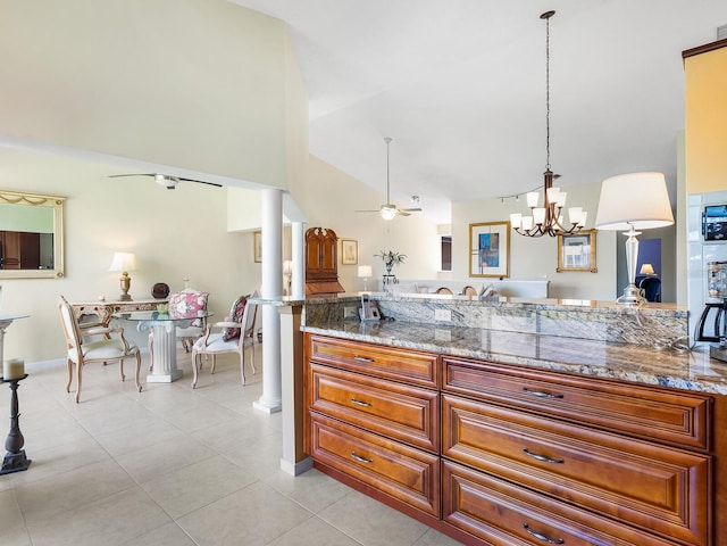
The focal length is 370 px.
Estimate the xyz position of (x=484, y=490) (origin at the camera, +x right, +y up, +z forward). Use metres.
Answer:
(0.54, -0.98, 1.67)

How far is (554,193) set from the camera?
3.69m

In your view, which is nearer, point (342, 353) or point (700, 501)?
point (700, 501)

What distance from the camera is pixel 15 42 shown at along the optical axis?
7.02ft

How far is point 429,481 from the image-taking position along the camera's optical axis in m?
1.85

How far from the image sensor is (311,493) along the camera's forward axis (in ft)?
7.29

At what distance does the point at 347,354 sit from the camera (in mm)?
2174

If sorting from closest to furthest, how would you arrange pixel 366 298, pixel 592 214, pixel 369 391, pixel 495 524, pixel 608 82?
pixel 495 524, pixel 369 391, pixel 366 298, pixel 608 82, pixel 592 214

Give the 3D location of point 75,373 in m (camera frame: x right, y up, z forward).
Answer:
(-3.72, -1.30, 4.81)

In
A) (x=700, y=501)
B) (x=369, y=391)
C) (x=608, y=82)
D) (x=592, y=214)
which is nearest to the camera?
(x=700, y=501)

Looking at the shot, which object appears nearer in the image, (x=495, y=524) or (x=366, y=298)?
(x=495, y=524)

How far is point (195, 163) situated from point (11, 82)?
105 centimetres

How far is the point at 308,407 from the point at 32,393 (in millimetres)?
3668

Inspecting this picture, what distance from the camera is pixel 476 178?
24.2ft

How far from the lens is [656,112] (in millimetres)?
4691

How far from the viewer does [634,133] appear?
5.20 m

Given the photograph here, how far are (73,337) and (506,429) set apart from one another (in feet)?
13.9

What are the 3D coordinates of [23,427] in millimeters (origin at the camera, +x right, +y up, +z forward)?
(-2899, -1311, 3172)

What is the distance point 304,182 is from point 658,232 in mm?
7707

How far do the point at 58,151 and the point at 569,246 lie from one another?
7742mm

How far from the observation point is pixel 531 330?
6.91ft

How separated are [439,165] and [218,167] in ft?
16.4

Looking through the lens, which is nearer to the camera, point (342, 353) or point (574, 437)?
point (574, 437)
